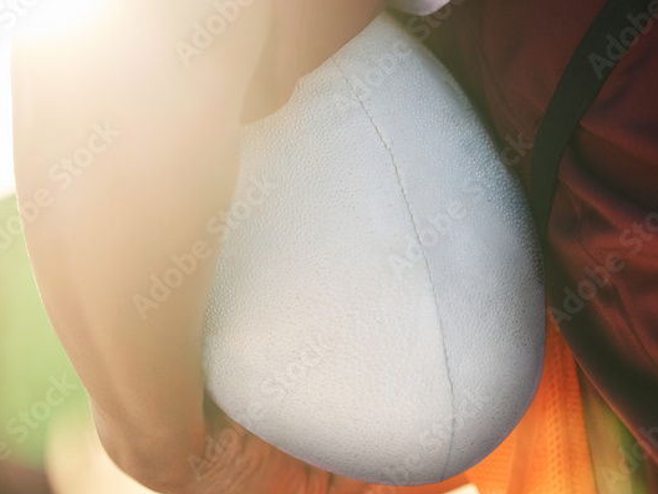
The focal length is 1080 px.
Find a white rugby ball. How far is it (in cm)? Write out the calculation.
Position in the image: (376, 275)
Endpoints: (372, 25), (379, 480)
Span in the image = √((379 − 372)² + (480 − 25)²) = 455 px
Real span ≈ 24.0 cm
Depth = focal length × real span ÷ span in the image = 1080 × 24.0 ÷ 455 = 57.0 cm
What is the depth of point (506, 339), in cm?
57.6
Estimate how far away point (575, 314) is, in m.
0.574
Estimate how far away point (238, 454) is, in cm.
63.3
